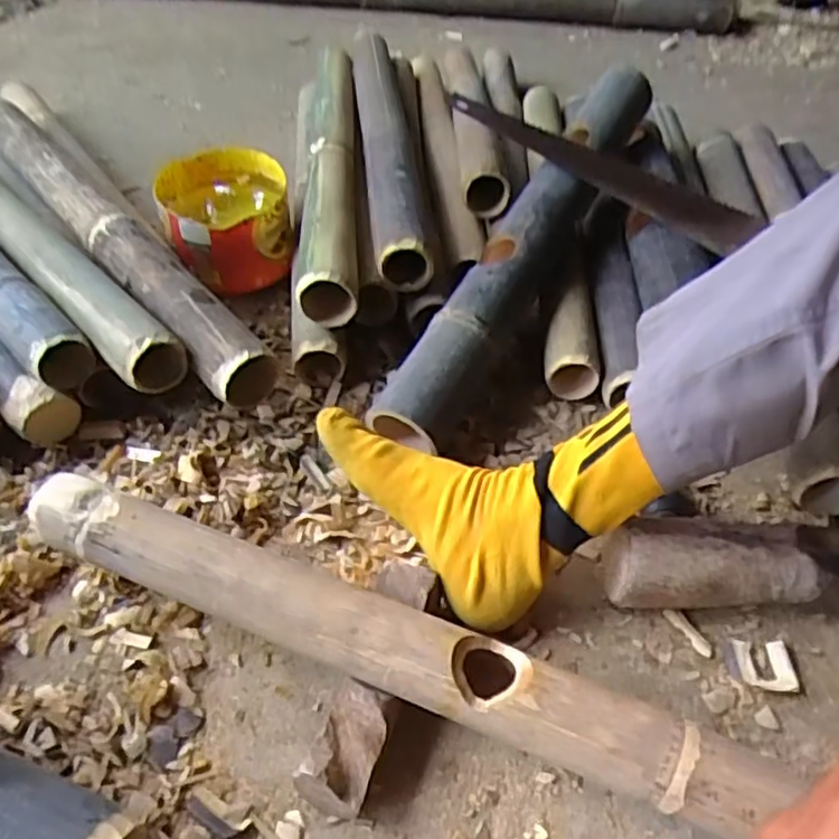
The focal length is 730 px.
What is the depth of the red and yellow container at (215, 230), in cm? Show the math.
Edges: (222, 147), (223, 296)
Actual size ~ 17.2 cm
Size in the image = sqrt((223 - 222)**2 + (296 - 147)**2) = 149 px
Distance = focal length * actual size / size in the image = 730 * 17.2 / 149 = 84.3 cm
